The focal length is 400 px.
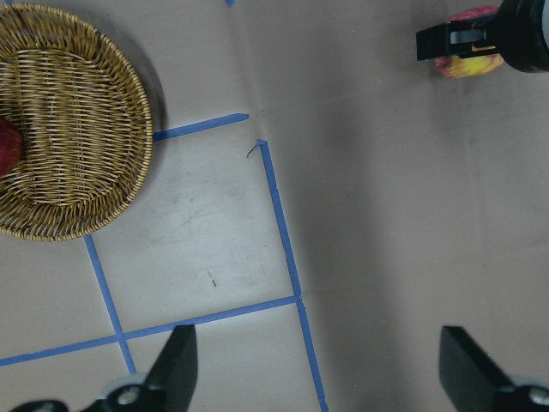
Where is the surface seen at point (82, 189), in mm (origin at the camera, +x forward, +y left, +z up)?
(466, 230, 19)

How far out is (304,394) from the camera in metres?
0.528

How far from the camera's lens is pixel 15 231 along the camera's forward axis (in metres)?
0.449

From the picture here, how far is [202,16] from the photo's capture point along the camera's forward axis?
1.444 ft

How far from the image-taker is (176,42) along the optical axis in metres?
0.444

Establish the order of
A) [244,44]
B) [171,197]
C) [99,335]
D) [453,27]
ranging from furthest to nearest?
[99,335] > [171,197] > [244,44] > [453,27]

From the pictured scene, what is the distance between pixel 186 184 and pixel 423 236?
29.6 centimetres

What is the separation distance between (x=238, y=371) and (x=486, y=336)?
328 millimetres

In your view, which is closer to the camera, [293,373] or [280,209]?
[280,209]

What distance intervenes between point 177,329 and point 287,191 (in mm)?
345

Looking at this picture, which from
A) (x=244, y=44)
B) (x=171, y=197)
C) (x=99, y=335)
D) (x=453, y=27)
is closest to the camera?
(x=453, y=27)

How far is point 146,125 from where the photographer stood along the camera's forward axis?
1.424 ft

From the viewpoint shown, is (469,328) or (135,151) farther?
(469,328)

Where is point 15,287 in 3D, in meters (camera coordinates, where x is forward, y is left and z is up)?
(0.492, 0.328, -0.103)

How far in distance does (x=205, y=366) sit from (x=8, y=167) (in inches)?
13.09

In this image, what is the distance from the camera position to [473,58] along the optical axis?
1.284 ft

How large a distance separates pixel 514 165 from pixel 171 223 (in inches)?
16.58

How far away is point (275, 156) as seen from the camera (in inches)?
18.49

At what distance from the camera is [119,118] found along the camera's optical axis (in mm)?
449

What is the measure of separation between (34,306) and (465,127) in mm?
572

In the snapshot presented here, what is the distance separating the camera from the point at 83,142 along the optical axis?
455mm

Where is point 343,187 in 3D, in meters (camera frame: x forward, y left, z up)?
(0.478, -0.079, 0.021)
